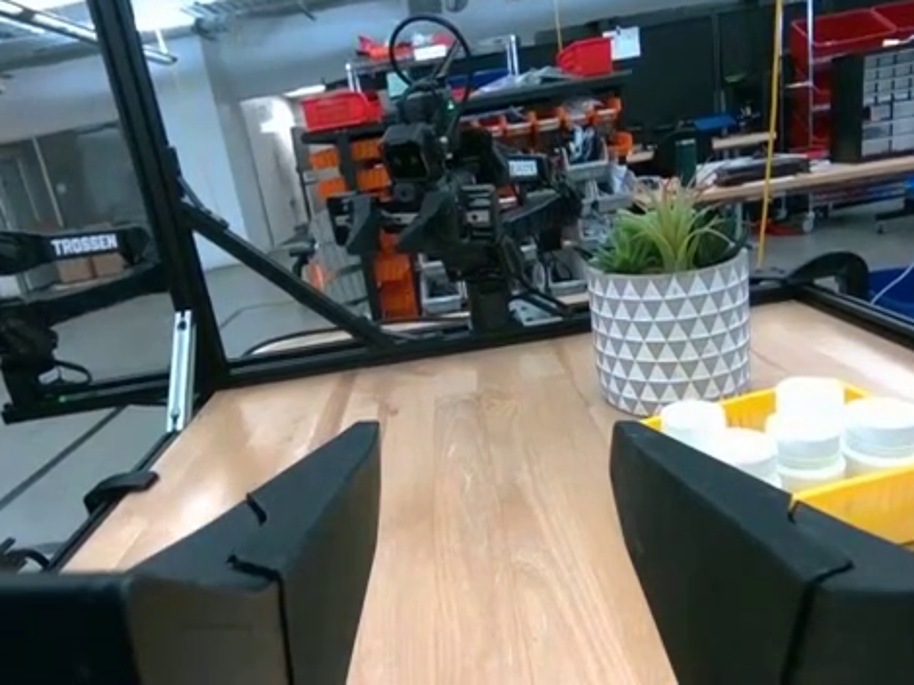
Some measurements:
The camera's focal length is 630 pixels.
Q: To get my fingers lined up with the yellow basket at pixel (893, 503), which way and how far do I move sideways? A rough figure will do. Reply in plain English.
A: The sideways correction needed to align the end effector with the yellow basket at pixel (893, 503) is 22 centimetres to the right.
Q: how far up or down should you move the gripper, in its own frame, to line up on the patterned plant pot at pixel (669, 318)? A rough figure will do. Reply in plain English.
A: For the arm to point straight at the patterned plant pot at pixel (669, 318), its up/down shift in the gripper's own frame is 10 centimetres down.
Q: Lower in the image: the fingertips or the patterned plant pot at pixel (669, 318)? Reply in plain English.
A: In the image, the fingertips appear lower than the patterned plant pot at pixel (669, 318).
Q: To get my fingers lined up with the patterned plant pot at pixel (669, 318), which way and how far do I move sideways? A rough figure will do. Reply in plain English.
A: The sideways correction needed to align the end effector with the patterned plant pot at pixel (669, 318) is 17 centimetres to the right.
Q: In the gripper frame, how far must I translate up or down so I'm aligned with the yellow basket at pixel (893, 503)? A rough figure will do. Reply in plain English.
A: On the wrist cam picture, the yellow basket at pixel (893, 503) is away from where the fingers aim, vertically, by 13 centimetres down.
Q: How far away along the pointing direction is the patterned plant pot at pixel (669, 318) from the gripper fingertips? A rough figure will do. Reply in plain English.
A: Along where the gripper points, the separation between its tips and the patterned plant pot at pixel (669, 318) is 38 centimetres.
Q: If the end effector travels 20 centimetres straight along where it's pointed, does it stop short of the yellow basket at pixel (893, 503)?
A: no
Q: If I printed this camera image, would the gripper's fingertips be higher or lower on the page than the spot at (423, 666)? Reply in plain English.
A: The gripper's fingertips are higher in the camera image.
